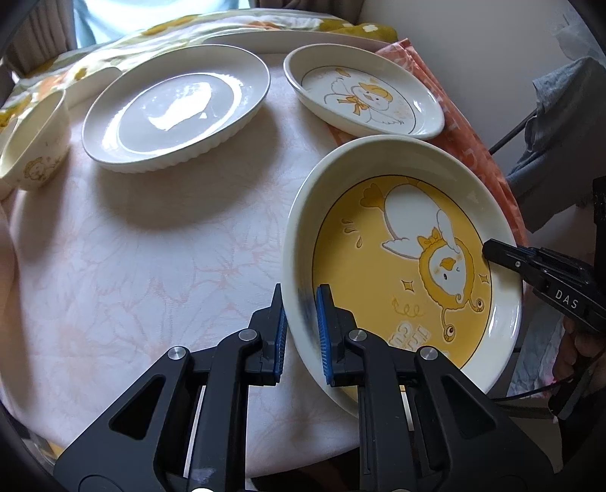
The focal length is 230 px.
the plain white plate at pixel (178, 106) z-depth - 178 millimeters
extra depth of the white duck plate at pixel (364, 95) over the yellow duck plate at pixel (402, 265) - 73 millimeters
camera depth of the spot at pixel (303, 402) - 109 millimeters
the round table at pixel (152, 257) vs the spot at pixel (388, 114) farther - the spot at pixel (388, 114)
point-to-point distance the plain white plate at pixel (178, 106)–the white duck plate at pixel (364, 95) - 194 millimeters
